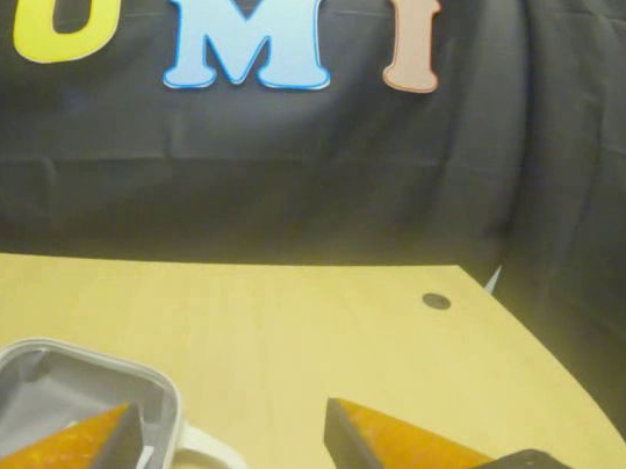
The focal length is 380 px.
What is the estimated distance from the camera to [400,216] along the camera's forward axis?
0.88 m

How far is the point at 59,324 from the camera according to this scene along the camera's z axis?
41.7cm

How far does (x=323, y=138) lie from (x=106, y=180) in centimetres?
48.8

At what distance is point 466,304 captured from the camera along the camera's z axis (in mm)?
661

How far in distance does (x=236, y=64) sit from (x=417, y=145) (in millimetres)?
451

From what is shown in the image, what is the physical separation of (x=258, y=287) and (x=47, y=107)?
65.3 cm

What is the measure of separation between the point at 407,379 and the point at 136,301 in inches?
16.41

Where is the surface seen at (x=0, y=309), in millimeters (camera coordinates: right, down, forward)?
(-460, 131, 404)

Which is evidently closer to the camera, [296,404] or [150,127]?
[296,404]

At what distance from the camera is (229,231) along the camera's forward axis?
2.662ft

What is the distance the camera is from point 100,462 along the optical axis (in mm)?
81

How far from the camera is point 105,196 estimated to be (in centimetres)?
72.8

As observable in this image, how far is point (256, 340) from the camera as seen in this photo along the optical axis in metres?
0.48

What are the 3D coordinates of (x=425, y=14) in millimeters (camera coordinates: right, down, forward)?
(307, -587, 722)

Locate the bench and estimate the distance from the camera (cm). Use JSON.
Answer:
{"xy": [274, 337], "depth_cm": 49.9}

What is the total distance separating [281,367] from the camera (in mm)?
440

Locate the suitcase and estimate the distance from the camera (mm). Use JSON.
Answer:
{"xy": [42, 395], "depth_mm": 277}

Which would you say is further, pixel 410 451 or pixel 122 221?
pixel 122 221

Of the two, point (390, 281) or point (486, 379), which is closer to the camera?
point (486, 379)
